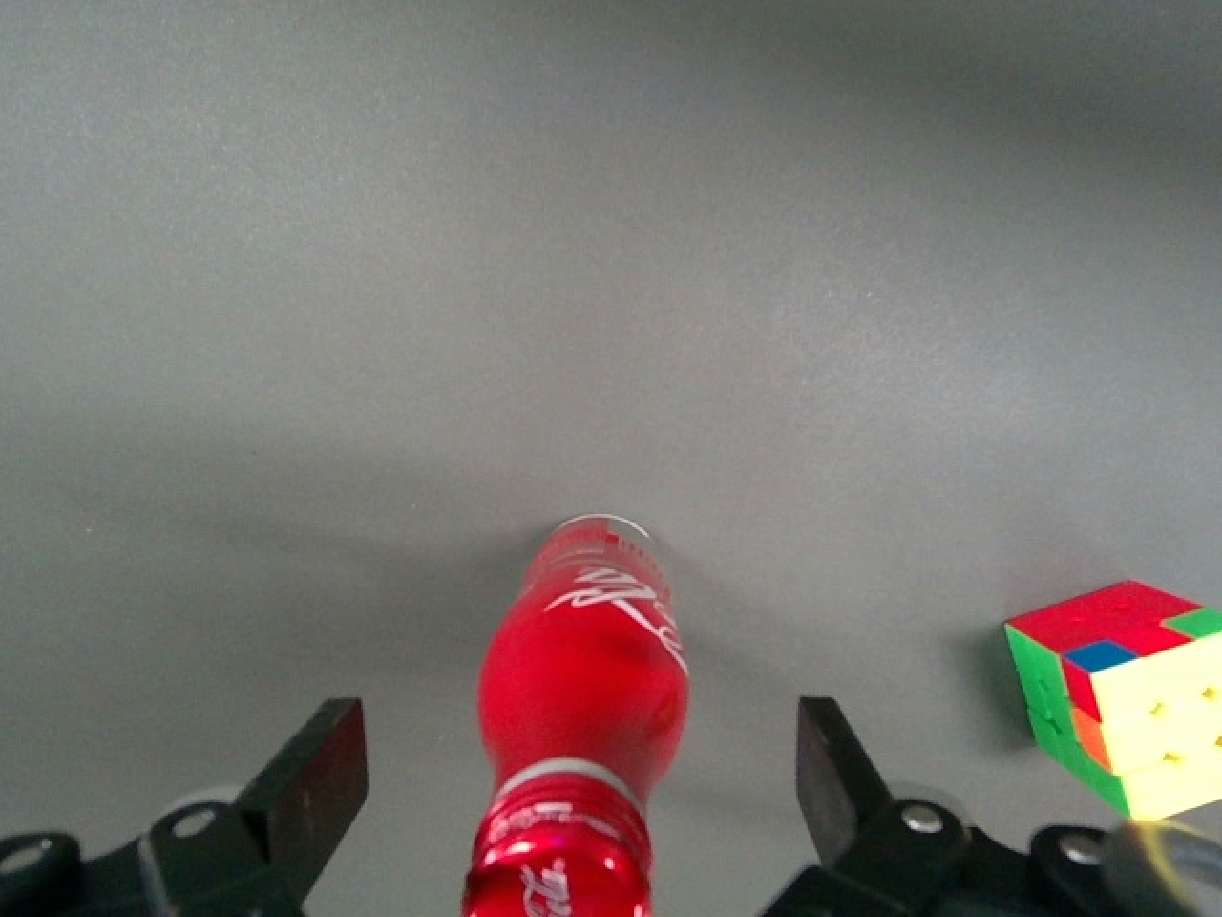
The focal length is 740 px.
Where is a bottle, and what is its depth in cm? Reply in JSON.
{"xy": [583, 679], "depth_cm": 15.1}
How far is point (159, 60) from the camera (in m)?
0.27
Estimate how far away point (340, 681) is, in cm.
29.3
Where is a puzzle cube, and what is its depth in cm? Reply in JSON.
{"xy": [1117, 663], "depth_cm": 24.4}
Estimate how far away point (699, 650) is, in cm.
29.5
